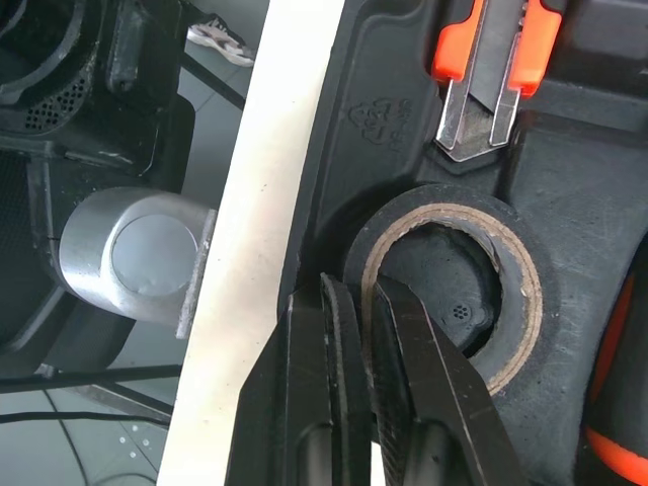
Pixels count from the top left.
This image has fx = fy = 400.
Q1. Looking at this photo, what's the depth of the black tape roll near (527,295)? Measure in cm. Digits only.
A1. 8.8

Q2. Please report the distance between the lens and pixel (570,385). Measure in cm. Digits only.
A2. 9.8

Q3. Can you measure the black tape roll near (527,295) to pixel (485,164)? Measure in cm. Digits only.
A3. 3.7

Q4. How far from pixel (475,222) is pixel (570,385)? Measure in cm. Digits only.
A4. 4.9

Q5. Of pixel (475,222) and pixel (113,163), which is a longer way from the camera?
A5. pixel (113,163)

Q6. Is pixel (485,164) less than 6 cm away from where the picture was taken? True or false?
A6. false

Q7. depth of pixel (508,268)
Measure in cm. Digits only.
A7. 8.9

